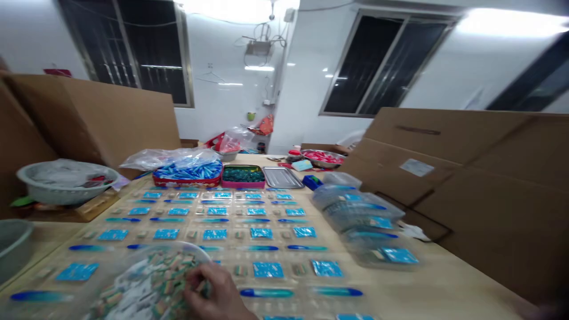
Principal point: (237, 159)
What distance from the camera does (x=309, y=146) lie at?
190.1 centimetres

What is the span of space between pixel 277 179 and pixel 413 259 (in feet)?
1.884

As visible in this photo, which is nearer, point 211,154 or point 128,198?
point 128,198

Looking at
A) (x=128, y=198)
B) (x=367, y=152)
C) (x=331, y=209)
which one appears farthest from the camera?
(x=367, y=152)

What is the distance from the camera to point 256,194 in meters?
0.683

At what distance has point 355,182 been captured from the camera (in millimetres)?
720

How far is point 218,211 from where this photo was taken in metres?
0.565

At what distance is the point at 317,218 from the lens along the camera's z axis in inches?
22.35

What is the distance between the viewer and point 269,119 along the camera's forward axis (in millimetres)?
1802

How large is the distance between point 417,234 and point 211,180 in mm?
888

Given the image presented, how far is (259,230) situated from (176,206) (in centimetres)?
36.0

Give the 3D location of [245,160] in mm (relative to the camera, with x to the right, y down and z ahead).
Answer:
(68, 11, 1123)

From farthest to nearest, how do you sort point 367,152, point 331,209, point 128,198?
point 367,152 → point 128,198 → point 331,209

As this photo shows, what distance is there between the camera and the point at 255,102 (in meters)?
1.938

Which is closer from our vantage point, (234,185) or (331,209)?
(331,209)

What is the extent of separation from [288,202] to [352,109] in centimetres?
252.3

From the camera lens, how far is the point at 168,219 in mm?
521

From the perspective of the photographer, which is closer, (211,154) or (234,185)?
(234,185)

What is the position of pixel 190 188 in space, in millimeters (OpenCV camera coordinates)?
(-243, 199, 724)

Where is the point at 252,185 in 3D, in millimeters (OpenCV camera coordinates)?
(82, 180, 746)

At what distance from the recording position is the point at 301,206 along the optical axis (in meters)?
0.628

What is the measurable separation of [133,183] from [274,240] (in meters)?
0.781

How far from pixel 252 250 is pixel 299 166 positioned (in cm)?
78.7
